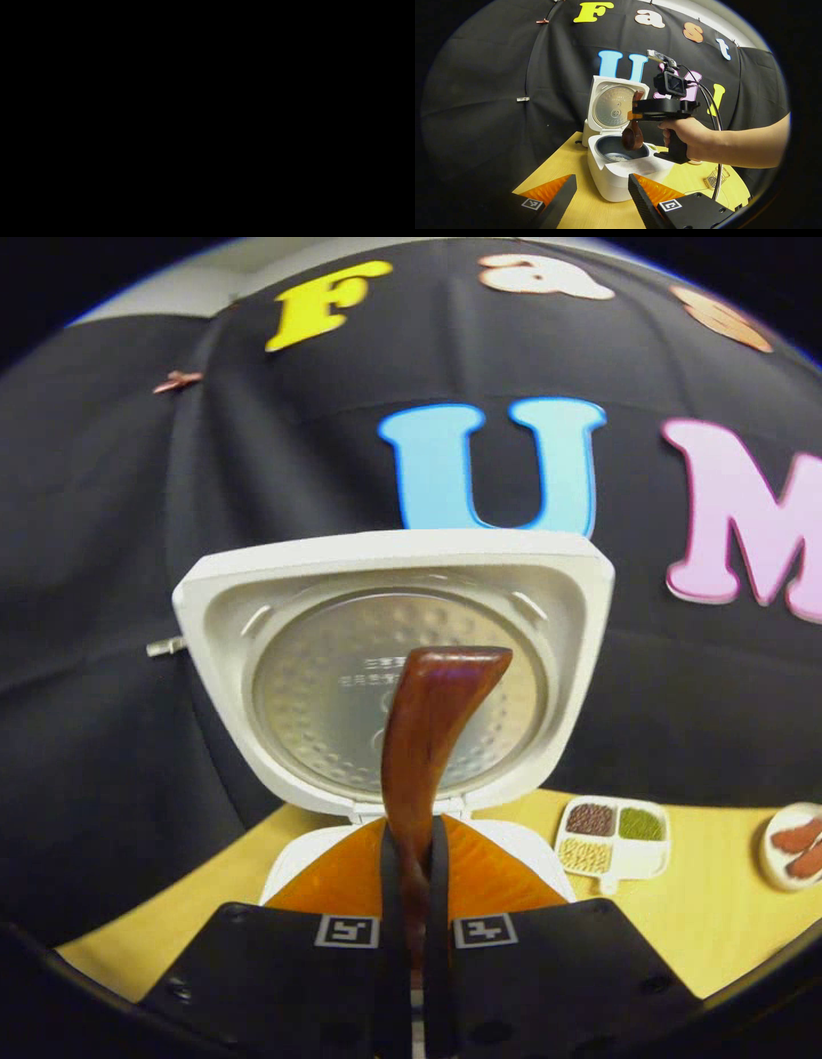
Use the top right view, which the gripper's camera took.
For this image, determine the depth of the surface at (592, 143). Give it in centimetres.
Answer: 42.9 cm.
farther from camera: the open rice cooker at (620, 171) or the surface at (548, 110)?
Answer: The surface at (548, 110).
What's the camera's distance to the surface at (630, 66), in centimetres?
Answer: 74.6 cm.
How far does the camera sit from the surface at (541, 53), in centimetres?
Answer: 65.4 cm.
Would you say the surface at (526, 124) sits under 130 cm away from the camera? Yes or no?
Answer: Yes.
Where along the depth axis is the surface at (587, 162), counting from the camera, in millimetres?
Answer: 513 mm.
